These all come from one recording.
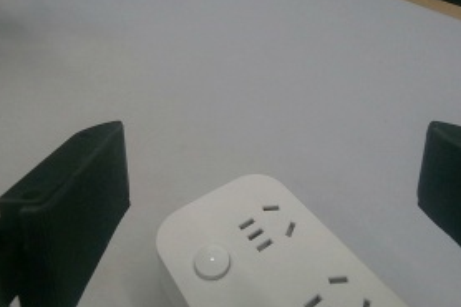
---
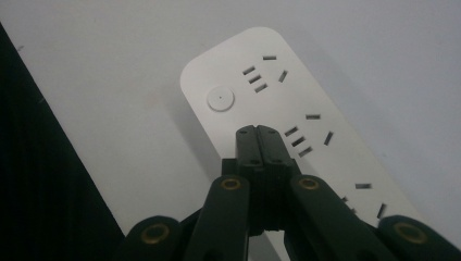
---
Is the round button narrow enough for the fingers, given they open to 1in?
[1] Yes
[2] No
1
